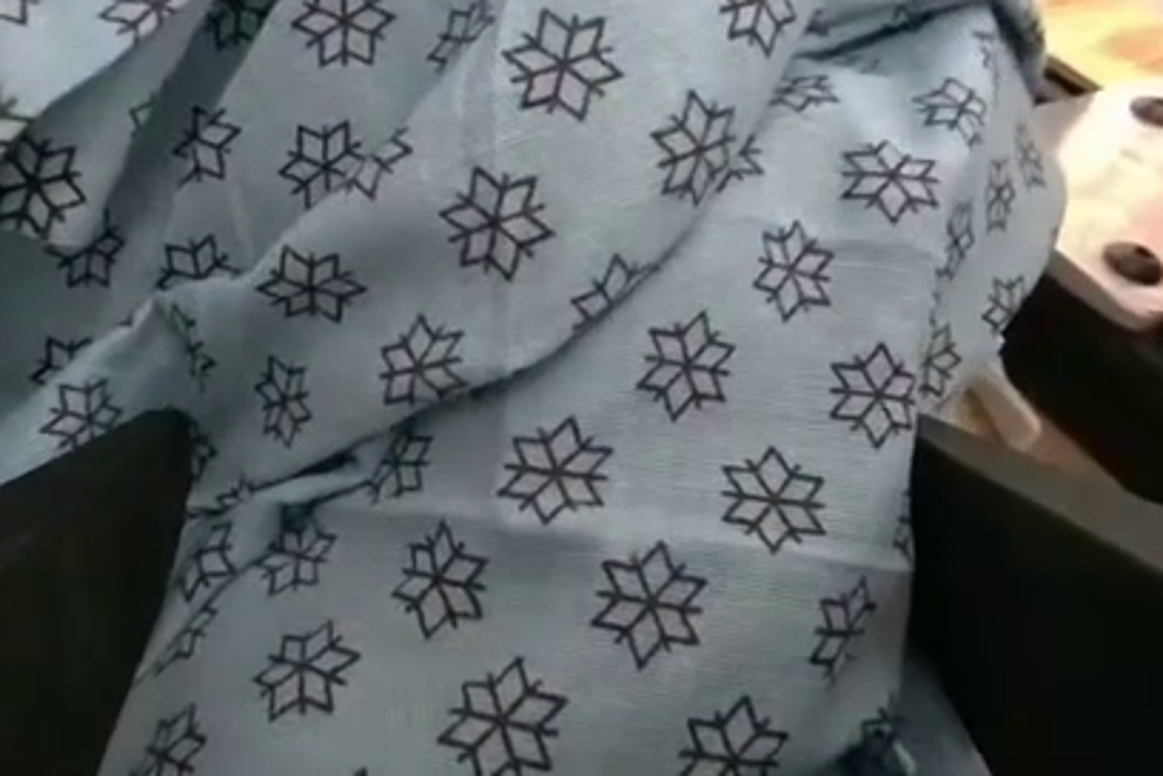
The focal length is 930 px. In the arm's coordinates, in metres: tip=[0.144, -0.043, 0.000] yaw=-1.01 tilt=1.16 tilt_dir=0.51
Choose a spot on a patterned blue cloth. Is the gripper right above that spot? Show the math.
Patterned blue cloth: at (488, 223)
Spot straight below the gripper: (547, 469)
Offset right in the image ≈ -0.011 m
Offset up in the image ≈ 0.009 m
Image right, in the arm's axes = (cos(yaw), sin(yaw)) = (cos(-1.01), sin(-1.01)) = (0.532, -0.847)
Image up, in the arm's axes = (-sin(yaw), cos(yaw)) = (0.847, 0.532)
Move = offset right * image right + offset up * image up = -0.011 * (0.532, -0.847) + 0.009 * (0.847, 0.532) = (0.002, 0.014) m
New position = tip + move = (0.144, -0.043) + (0.002, 0.014) = (0.146, -0.029) m
Length of the move = sqrt(0.002^2 + 0.014^2) = 0.014 m
Lined up (within 0.02 m)? 0.014 < 0.02, so yes
